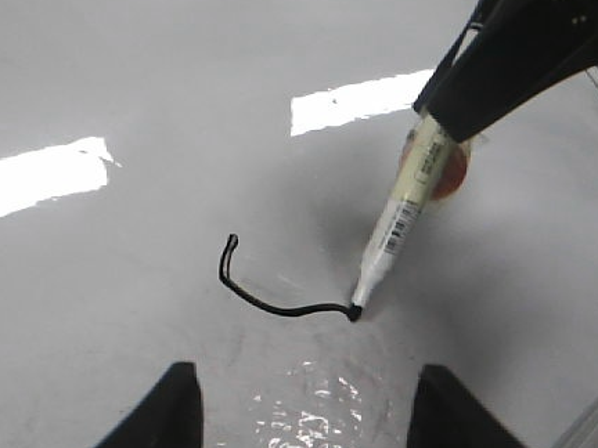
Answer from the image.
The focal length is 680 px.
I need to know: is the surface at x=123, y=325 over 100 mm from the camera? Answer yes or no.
yes
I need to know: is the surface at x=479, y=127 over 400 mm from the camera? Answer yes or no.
no
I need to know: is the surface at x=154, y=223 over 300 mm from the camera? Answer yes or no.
no
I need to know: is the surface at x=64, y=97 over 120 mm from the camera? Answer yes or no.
yes
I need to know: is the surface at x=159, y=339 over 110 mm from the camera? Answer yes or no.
yes
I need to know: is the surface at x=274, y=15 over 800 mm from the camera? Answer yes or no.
no
